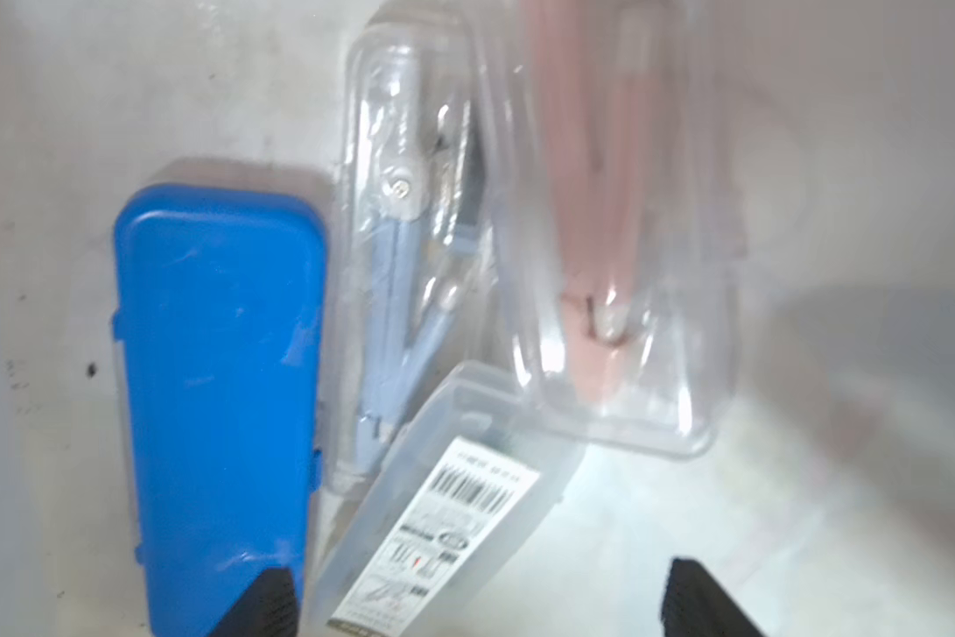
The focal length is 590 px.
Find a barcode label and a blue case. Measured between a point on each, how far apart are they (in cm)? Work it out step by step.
Barcode label: at (466, 506), depth ~ 18.1 cm
Blue case: at (221, 258), depth ~ 15.4 cm
Gap in the image plane ~ 9.5 cm
Depth gap = 18.1 - 15.4 = 2.7 cm
Total distance = sqrt(gap in the image plane**2 + depth gap**2) = sqrt(9.5**2 + 2.7**2) = 9.9 cm
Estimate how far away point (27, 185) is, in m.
0.16
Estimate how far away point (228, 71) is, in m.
0.14
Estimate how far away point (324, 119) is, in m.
0.15
